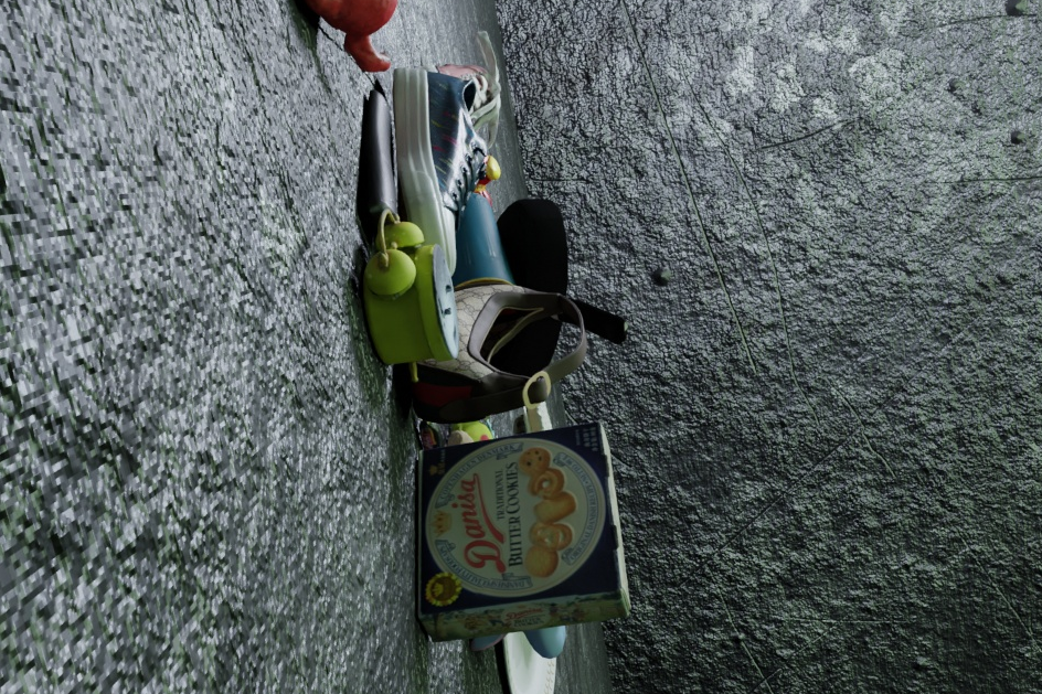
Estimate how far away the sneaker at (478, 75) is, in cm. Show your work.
Edges: (431, 67), (492, 146)
True size parallel to the image plane ≈ 10.7 cm
Apparent size = √((492 - 431)² + (146 - 67)²) = 100 px
Focal length ≈ 1010 px
Distance from the camera = focal length · true size / apparent size = 1010 · 10.7 / 100 = 108.1 cm
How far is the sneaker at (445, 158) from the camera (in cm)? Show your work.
Edges: (439, 72), (452, 271)
True size parallel to the image plane ≈ 16.4 cm
Apparent size = √((452 - 439)² + (271 - 72)²) = 199 px
Distance from the camera = focal length · true size / apparent size = 1010 · 16.4 / 199 = 83.2 cm
